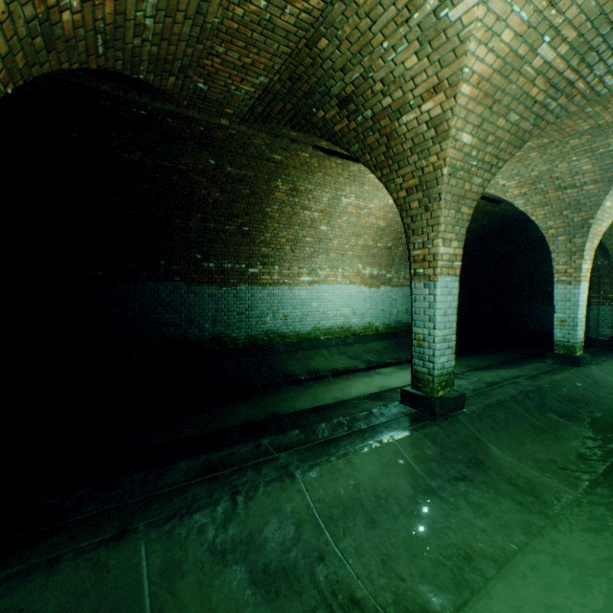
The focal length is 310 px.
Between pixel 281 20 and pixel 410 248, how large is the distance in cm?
298

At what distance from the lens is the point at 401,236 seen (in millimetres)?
10211

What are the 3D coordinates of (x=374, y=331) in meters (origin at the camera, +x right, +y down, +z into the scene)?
(2.33, 0.86, 10.42)

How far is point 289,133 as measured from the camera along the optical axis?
5180 millimetres

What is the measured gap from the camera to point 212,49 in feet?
11.2

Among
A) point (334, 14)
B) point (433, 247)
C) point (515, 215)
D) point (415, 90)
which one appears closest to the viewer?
point (334, 14)

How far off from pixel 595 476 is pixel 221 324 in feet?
22.7

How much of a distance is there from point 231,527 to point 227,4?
179 inches

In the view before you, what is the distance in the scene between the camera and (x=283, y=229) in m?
8.02

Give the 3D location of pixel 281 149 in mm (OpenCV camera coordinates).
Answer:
(-465, -2870, 5617)

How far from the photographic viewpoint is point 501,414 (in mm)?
4410

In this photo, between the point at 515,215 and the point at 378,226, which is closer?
the point at 378,226

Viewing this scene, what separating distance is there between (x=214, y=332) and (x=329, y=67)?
5.82 meters

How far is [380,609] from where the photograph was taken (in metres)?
1.94

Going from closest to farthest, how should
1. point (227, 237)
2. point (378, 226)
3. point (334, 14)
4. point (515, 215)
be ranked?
point (334, 14) < point (227, 237) < point (378, 226) < point (515, 215)

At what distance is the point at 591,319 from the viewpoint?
10.3 meters

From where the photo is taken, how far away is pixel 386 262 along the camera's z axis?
1043cm

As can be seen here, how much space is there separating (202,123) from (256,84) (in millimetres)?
1181

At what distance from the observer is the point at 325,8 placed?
293 cm

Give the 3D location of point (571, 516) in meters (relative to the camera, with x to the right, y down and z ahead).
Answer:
(2.53, 2.01, 2.93)

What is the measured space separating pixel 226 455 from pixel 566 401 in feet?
18.4

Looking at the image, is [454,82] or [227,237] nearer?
[454,82]

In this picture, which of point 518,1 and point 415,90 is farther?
point 415,90
